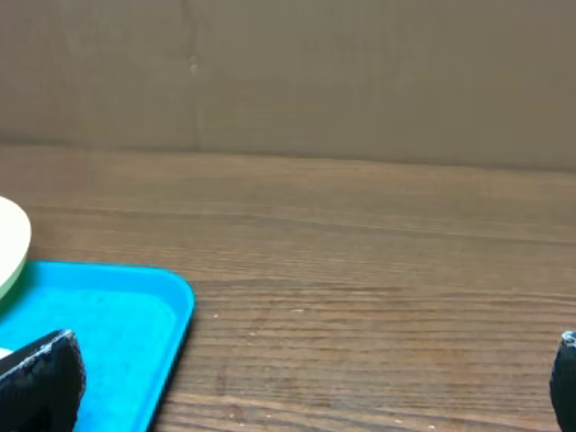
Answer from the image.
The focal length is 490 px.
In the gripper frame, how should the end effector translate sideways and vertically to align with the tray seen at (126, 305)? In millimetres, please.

143 millimeters left, 169 millimeters down

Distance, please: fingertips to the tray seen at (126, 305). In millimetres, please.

313 millimeters

